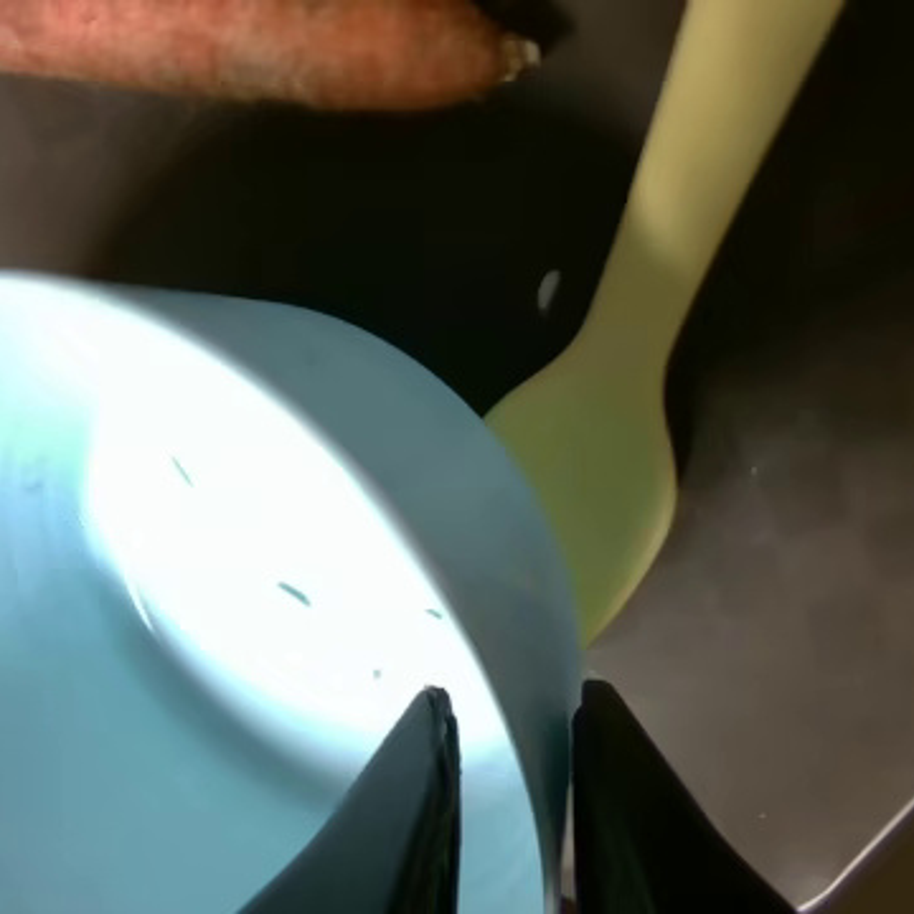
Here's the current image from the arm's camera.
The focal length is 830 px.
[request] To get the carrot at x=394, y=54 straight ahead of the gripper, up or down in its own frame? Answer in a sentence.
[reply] In the gripper's own frame, pointing straight at the carrot at x=394, y=54 requires the gripper to move up.
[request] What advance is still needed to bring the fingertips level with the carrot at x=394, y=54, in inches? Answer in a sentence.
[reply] Along the tool axis, the carrot at x=394, y=54 sits beyond the tool tip by 1.7in.
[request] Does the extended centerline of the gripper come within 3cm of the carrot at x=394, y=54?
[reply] no
